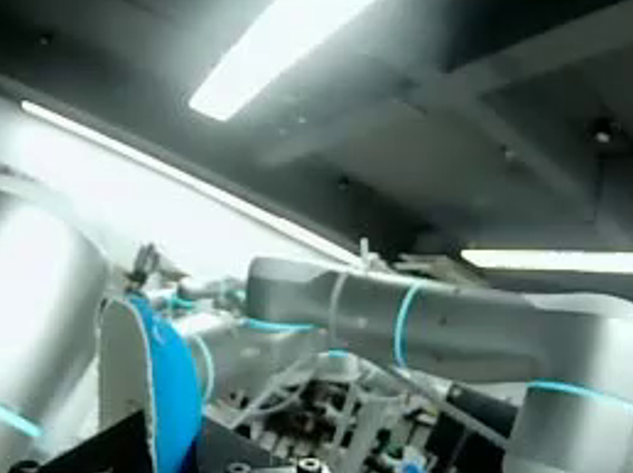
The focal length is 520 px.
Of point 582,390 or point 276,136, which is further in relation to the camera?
point 276,136

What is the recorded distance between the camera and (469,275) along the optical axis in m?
5.075

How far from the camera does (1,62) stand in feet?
11.920

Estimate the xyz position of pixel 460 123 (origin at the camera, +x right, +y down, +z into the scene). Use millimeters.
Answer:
(977, -720, 3296)

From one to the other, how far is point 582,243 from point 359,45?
2.587m

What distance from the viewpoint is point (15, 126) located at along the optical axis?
3.897m

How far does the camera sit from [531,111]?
9.907ft

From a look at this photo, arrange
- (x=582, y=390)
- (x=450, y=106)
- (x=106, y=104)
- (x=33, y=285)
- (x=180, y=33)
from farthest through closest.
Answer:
(x=106, y=104) → (x=180, y=33) → (x=450, y=106) → (x=582, y=390) → (x=33, y=285)

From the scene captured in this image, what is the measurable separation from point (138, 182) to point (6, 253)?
4.413 metres

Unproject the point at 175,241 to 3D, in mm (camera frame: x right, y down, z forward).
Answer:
(-1242, 44, 4466)

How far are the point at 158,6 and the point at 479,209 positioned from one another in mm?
3021

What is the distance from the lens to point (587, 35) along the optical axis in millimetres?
1913

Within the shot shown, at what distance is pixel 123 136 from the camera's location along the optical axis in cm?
409.9

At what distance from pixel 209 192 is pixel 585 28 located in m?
3.517

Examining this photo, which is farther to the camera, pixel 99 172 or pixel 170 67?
pixel 99 172

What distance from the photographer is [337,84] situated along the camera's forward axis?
3.276m

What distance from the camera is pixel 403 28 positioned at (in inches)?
104.14
